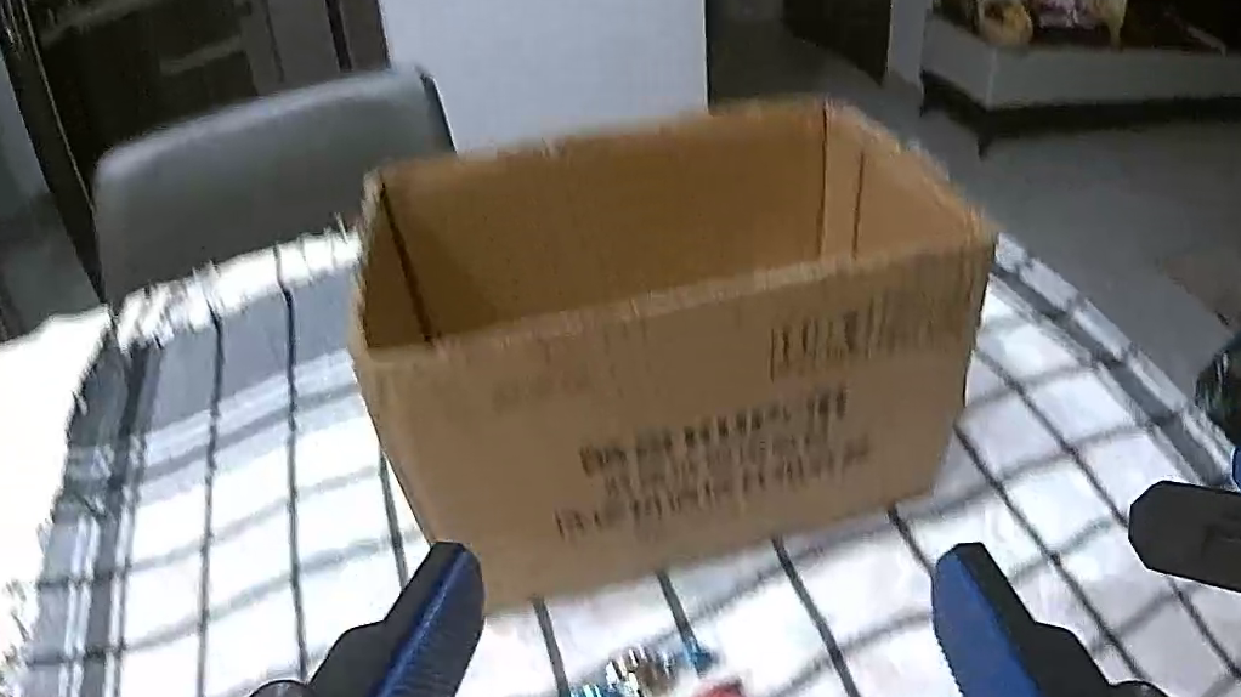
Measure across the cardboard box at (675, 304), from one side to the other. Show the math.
Real size: about 19.9 cm
Opposite edges: (638, 130), (727, 549)
Apparent size = sqrt((727 - 638)^2 + (549 - 130)^2) = 428 px
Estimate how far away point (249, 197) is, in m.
0.565
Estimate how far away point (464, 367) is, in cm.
22.0
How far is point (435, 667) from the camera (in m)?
0.095
